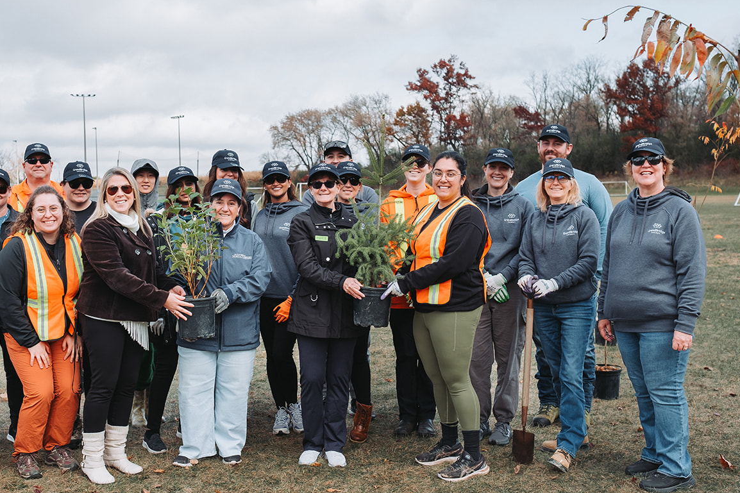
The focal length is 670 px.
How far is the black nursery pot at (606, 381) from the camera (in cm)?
589.5
